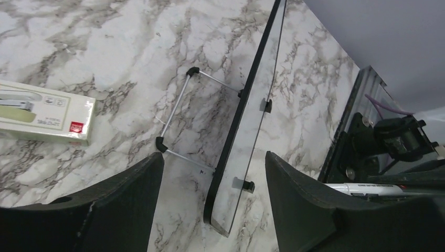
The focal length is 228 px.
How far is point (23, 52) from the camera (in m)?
0.29
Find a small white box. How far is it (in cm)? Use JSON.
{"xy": [43, 113], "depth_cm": 24.7}
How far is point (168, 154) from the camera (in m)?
0.34
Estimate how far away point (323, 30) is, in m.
0.66
